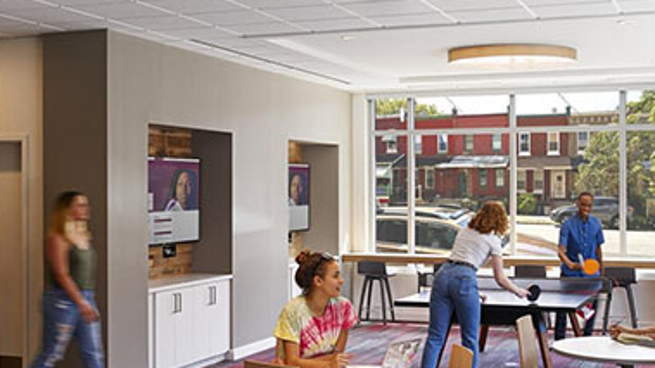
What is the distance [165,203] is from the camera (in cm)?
1008

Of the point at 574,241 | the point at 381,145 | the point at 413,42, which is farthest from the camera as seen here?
the point at 381,145

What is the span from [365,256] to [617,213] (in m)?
3.32

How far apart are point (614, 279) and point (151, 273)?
579 cm

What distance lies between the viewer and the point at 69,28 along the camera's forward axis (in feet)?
28.1

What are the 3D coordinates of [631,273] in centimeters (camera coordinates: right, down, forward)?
(363, 108, 1287)

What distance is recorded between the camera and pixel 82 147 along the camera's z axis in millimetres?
8694

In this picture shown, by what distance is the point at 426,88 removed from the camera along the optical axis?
14.4 metres

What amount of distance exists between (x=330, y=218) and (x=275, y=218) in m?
2.43

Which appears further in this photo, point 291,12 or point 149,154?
point 149,154

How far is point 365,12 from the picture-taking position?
820 centimetres

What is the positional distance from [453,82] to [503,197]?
1.84 m

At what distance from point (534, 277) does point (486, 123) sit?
10.6ft

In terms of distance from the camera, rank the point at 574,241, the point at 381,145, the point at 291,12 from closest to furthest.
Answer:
the point at 291,12 → the point at 574,241 → the point at 381,145

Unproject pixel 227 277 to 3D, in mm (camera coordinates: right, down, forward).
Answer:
(-1004, 935, 10696)

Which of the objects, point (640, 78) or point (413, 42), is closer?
point (413, 42)

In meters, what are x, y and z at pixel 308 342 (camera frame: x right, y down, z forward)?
(-0.10, 0.84, 5.63)

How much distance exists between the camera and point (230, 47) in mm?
9913

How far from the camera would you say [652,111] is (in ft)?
45.3

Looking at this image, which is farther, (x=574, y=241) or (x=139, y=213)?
(x=574, y=241)

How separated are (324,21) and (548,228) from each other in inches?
262

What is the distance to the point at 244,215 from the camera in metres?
11.1

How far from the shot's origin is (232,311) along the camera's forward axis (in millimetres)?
10813
